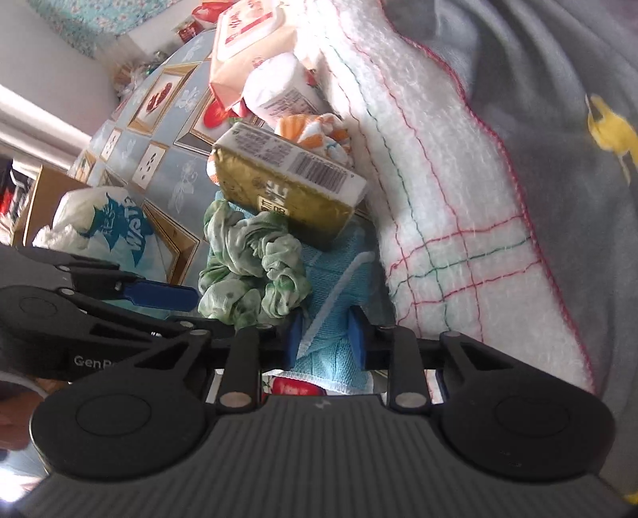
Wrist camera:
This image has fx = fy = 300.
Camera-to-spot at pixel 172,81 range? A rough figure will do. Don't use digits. three hundred thirty-four millimetres
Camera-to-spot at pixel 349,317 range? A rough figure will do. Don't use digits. one hundred eighteen millimetres
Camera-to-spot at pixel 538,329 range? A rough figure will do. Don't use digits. eighty-five millimetres
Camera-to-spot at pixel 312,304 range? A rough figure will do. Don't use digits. one hundred twenty-two millimetres
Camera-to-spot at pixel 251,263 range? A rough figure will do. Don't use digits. one hundred twenty-one millimetres
